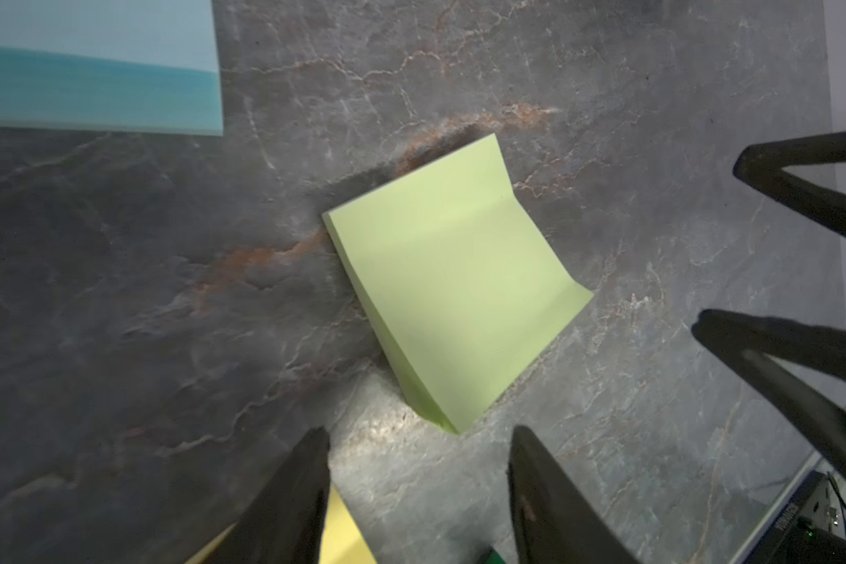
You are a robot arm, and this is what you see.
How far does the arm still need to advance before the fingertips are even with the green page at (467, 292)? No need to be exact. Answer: About 6 centimeters
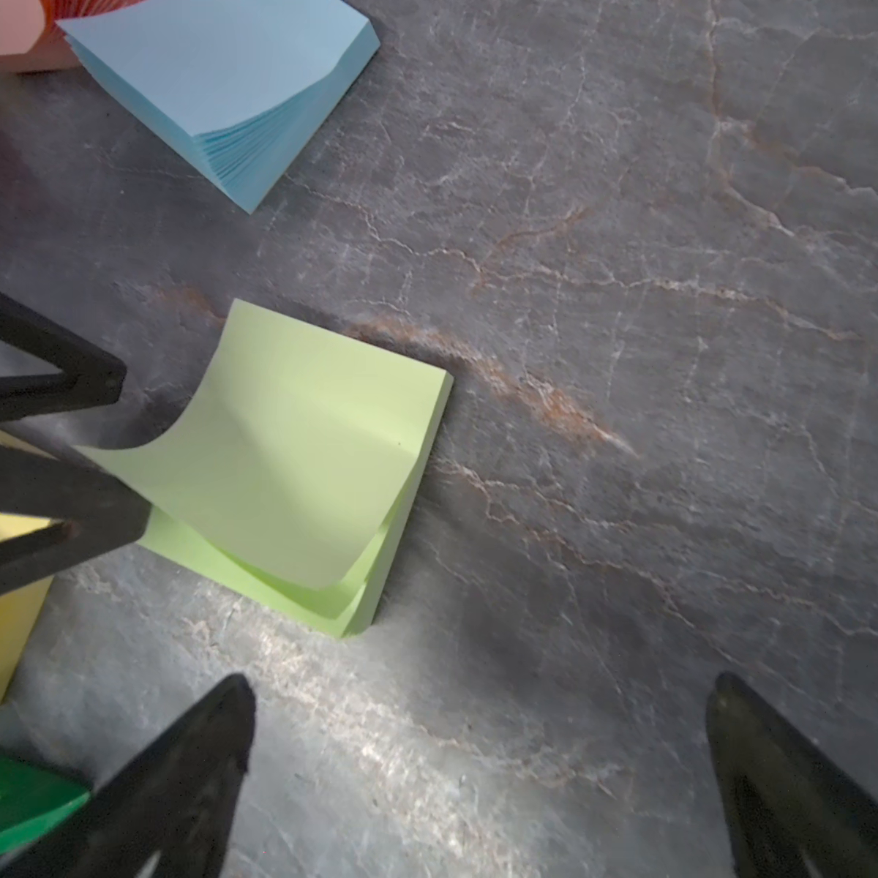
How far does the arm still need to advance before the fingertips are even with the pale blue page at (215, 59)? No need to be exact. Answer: About 14 centimeters
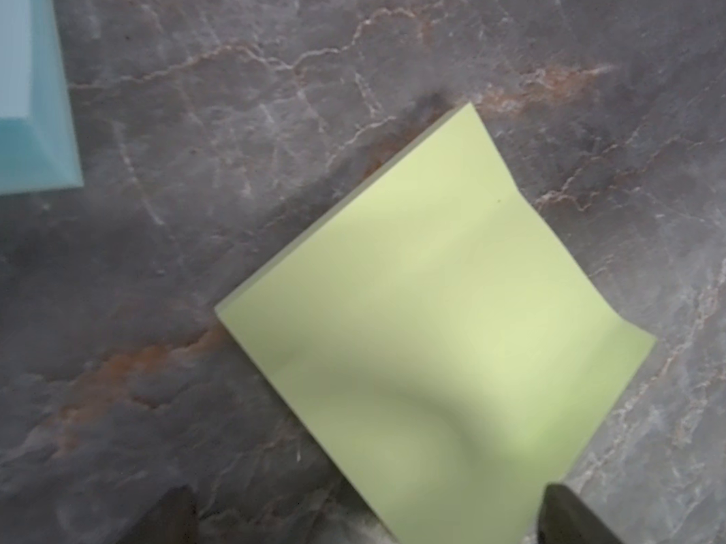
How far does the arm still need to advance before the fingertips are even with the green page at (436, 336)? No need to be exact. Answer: About 3 centimeters
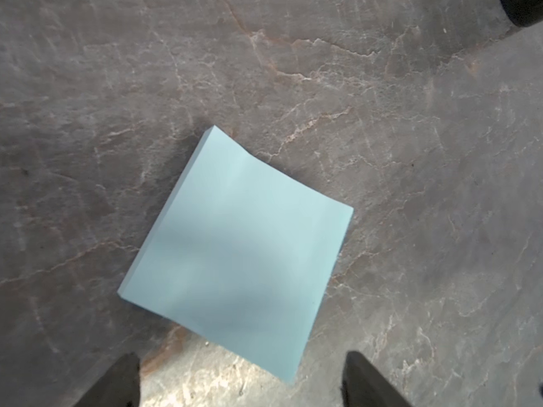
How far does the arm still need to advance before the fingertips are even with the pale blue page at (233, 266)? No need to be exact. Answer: About 4 centimeters
